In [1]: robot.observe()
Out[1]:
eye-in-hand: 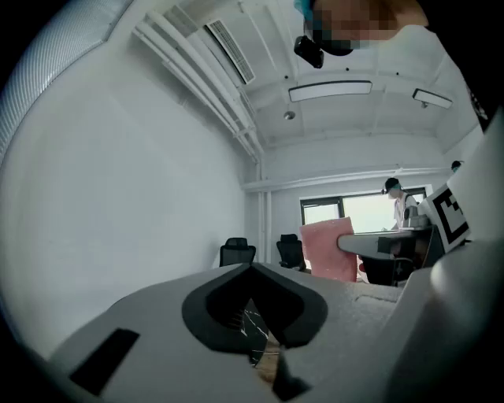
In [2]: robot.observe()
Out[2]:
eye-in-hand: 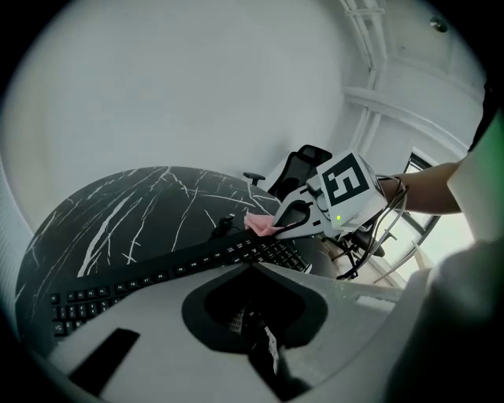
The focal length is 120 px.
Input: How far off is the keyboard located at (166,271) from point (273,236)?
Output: 7.7 inches
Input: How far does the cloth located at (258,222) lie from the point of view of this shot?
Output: 9.9 inches
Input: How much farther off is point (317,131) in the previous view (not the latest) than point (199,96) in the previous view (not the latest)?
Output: 43.4 inches
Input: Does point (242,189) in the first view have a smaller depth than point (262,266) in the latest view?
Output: nope
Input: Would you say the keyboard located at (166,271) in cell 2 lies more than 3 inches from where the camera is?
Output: yep
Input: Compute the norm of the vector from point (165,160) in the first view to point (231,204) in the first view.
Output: 47.9 inches
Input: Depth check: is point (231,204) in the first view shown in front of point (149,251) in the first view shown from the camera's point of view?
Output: nope
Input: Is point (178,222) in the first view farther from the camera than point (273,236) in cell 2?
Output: yep
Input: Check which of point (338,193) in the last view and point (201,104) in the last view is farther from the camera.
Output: point (201,104) in the last view
